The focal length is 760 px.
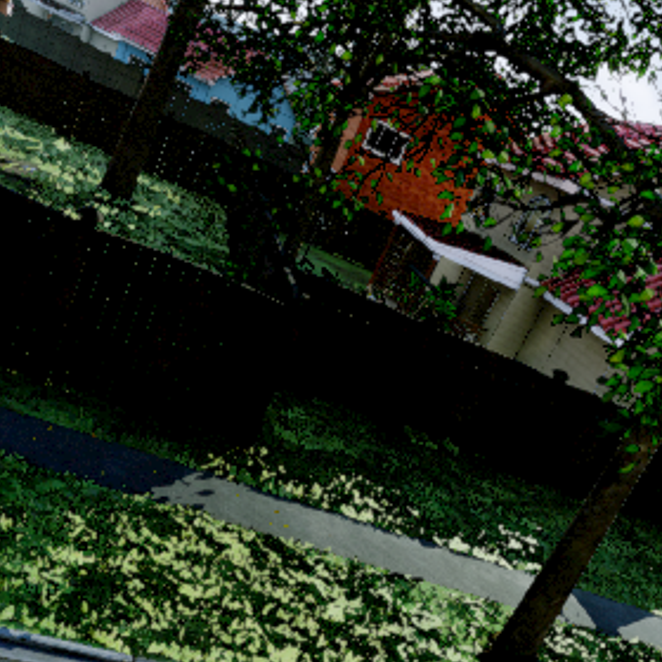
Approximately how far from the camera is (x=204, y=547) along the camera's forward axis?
29.4 ft

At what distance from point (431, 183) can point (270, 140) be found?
19.6 meters

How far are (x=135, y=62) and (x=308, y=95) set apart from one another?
5714 centimetres

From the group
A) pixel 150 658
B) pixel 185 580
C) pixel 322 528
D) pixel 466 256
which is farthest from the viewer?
pixel 466 256

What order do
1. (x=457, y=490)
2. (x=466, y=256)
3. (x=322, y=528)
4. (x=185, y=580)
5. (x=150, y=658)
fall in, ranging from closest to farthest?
(x=150, y=658) → (x=185, y=580) → (x=322, y=528) → (x=457, y=490) → (x=466, y=256)

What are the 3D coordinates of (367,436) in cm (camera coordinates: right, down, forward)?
(73, 210, 1437)

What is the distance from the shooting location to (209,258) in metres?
22.8

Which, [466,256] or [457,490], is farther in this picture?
[466,256]

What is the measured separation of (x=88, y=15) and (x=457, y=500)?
65586 mm

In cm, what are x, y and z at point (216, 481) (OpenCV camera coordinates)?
(-162, 220, 1066)

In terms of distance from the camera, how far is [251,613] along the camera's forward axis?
8093 millimetres

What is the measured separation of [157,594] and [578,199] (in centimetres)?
569

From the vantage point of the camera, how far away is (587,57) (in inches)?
609

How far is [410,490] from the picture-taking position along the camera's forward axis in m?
13.1

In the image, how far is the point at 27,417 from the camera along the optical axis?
10176 mm

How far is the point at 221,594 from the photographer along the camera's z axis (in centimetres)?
822

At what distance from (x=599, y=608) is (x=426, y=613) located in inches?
164

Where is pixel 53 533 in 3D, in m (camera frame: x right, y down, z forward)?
(-3.00, 2.23, 8.07)

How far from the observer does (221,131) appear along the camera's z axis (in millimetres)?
55457

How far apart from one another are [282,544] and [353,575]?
1033 millimetres

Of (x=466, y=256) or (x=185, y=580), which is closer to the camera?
(x=185, y=580)

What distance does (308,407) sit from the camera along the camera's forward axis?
14570 millimetres

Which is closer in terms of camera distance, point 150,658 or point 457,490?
point 150,658
